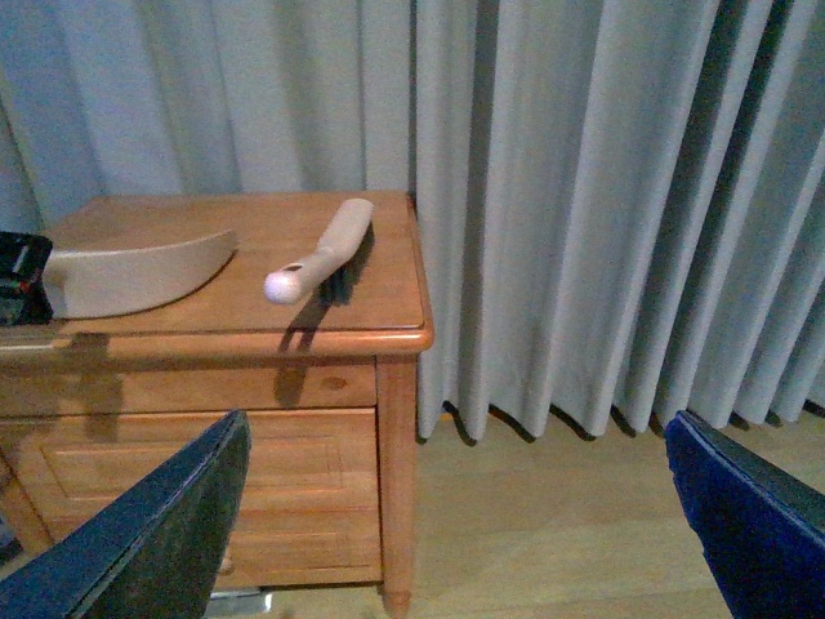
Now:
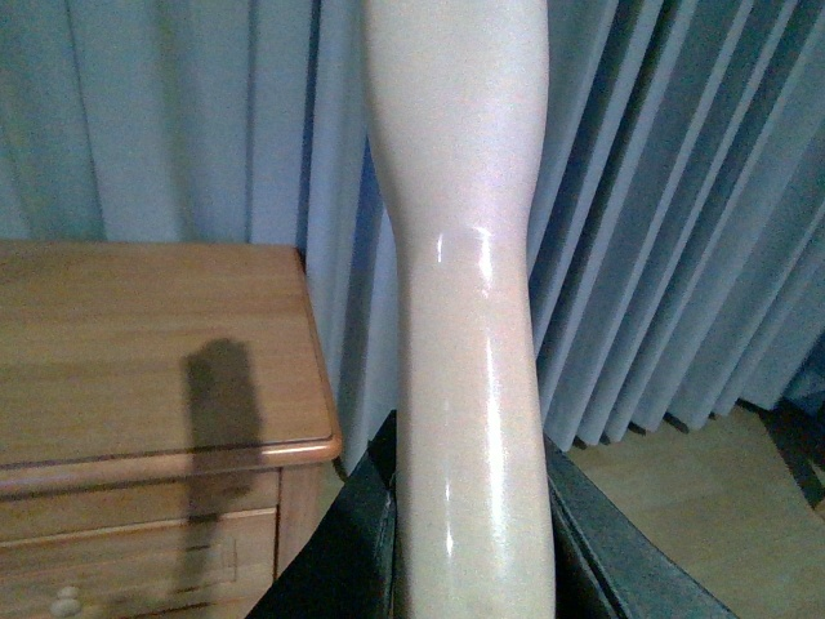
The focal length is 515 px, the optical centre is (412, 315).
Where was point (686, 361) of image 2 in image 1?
out of view
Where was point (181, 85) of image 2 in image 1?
[299, 40]
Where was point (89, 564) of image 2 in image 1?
hidden
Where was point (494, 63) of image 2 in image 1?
out of view
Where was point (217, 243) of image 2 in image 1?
[336, 193]
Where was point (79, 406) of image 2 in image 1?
[202, 299]
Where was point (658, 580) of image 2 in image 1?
on the gripper
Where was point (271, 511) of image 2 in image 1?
[370, 411]
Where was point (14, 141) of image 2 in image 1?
[170, 107]
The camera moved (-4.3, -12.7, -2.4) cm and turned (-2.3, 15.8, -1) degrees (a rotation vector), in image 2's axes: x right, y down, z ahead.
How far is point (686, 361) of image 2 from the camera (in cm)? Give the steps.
Same point in image 1: out of view, so can't triangulate
Depth ≈ 126.1 cm
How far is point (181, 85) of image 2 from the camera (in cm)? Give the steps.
Same point in image 1: (299, 40)
Lens distortion: small
Without the rotation = (299, 40) rotated by (2.3, -15.8, 1) degrees = (137, -23)
Shift in y = -23 - 85 = -108 px
Pixels from centre = -23 - 315 = -338 px
Depth = (focal length × move down - pixels from centre × move ahead) / shift = (515 × (-12.7) - (-338) × (-2.4)) / (-108) = (-6540.5 - 811.2) / (-108) = -7351.7 / (-108) = 68.1 cm
